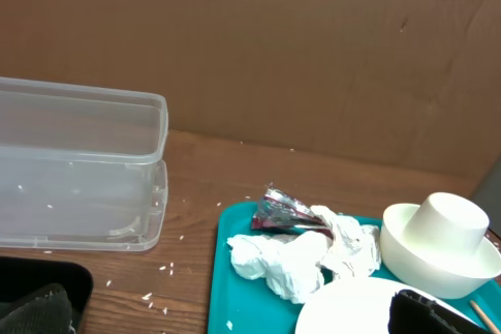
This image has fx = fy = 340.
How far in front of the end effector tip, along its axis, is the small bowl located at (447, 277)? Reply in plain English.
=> In the pointing direction, the distance still to close between the jaws and the small bowl located at (447, 277) is 0.172 m.
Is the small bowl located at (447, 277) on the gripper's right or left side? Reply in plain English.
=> Measured against the claw, the small bowl located at (447, 277) lies right.
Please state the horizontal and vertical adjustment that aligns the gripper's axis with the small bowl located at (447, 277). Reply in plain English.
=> To center the small bowl located at (447, 277) on the tool axis, the gripper moves 0.203 m to the right and 0.144 m down.
